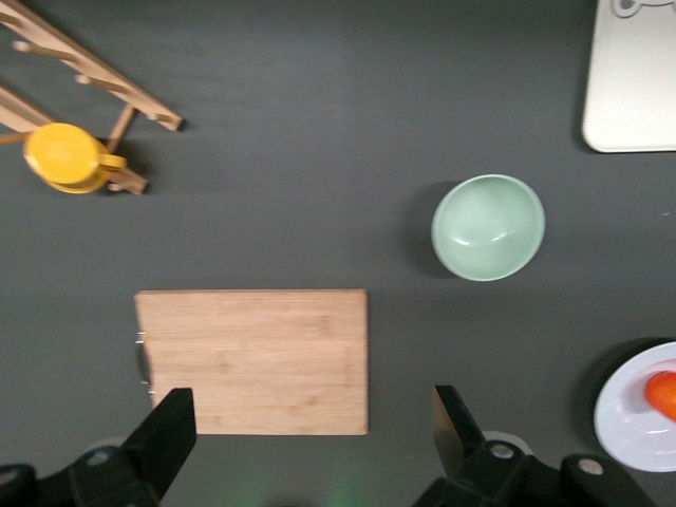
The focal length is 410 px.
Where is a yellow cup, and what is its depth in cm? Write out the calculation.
Pixel: (61, 153)
Edges: (53, 186), (89, 134)
Size in the image = √((89 - 53)² + (186 - 134)²) = 63 px
Real size ≈ 7.3 cm
Distance from the camera = focal length × real size / size in the image = 410 × 7.3 / 63 = 47.5 cm
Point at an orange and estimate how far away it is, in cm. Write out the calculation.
Pixel: (660, 388)
Edges: (660, 373), (660, 411)
Size in the image = 411 - 373 = 38 px
Real size ≈ 5.2 cm
Distance from the camera = focal length × real size / size in the image = 410 × 5.2 / 38 = 56.1 cm
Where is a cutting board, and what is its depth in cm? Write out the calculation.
Pixel: (273, 363)
Edges: (148, 362), (367, 362)
Size in the image = 367 - 148 = 219 px
Real size ≈ 33.1 cm
Distance from the camera = focal length × real size / size in the image = 410 × 33.1 / 219 = 62.0 cm
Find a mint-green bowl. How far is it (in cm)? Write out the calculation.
Pixel: (489, 221)
Edges: (432, 227), (544, 227)
Size in the image = 544 - 432 = 112 px
Real size ≈ 13.6 cm
Distance from the camera = focal length × real size / size in the image = 410 × 13.6 / 112 = 49.8 cm
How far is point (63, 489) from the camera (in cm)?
9.9
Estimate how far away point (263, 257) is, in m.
0.579
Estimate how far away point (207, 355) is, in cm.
61.0
